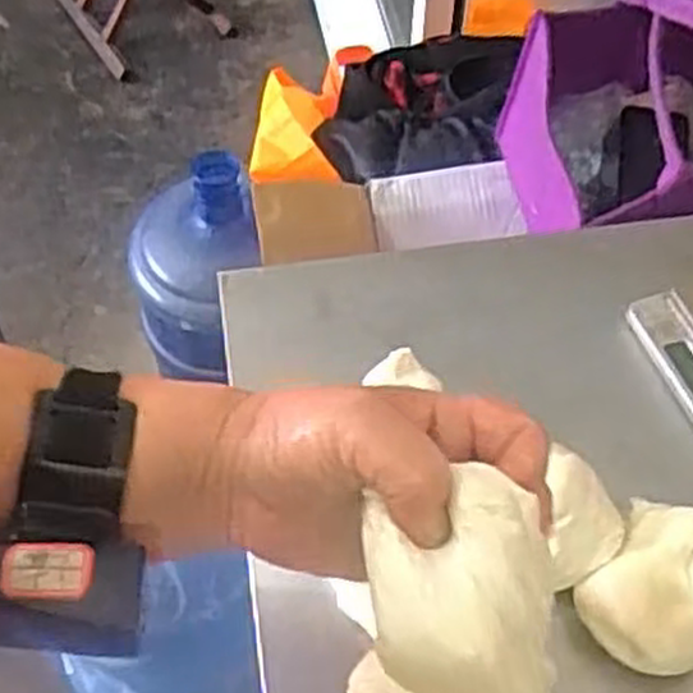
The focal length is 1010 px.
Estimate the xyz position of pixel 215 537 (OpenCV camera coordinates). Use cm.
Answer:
(-4.8, 6.9, 36.3)

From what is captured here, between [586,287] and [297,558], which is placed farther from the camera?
[586,287]

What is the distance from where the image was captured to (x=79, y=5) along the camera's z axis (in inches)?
75.84

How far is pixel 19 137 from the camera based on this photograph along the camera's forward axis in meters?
1.730

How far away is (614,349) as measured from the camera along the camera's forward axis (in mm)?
566

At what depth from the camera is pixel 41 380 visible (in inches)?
14.04

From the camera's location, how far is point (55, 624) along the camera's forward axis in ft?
1.062

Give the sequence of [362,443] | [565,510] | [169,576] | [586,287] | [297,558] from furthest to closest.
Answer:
[169,576]
[586,287]
[565,510]
[297,558]
[362,443]

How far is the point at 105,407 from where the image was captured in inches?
13.86

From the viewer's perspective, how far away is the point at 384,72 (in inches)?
40.62

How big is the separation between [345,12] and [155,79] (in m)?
0.421

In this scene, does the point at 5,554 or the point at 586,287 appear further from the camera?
the point at 586,287

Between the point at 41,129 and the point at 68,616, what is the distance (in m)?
1.568

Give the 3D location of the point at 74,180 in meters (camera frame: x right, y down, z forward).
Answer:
(-0.459, -0.278, 1.673)

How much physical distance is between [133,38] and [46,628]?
5.661ft

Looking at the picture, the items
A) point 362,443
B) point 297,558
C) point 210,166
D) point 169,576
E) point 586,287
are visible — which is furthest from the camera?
point 210,166

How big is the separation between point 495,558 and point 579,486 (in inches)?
6.53

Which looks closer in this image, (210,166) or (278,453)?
(278,453)

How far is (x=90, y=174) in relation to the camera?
167.6cm

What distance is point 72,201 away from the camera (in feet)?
5.423

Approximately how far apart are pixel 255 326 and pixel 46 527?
0.262 meters

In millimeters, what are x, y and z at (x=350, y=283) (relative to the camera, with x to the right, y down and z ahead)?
(2, -37, 599)

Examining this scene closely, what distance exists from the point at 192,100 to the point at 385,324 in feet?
4.534
